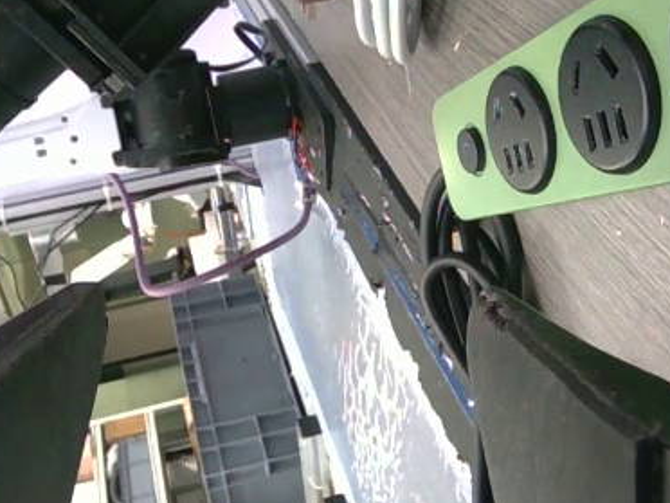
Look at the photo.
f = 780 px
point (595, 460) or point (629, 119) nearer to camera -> point (595, 460)
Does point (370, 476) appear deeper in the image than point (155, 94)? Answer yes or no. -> yes
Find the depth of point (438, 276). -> 13.2 inches
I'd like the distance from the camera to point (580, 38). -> 7.1 inches
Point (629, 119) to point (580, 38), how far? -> 0.9 inches
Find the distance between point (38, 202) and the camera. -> 32.1 inches
